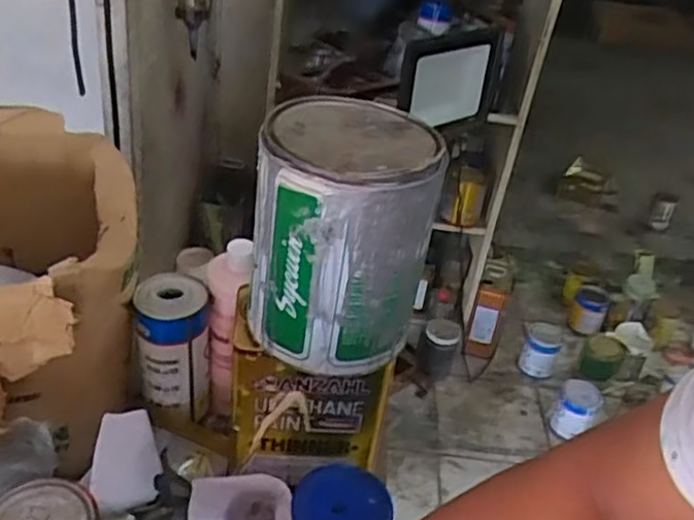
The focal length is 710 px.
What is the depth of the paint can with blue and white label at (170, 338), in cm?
85.1
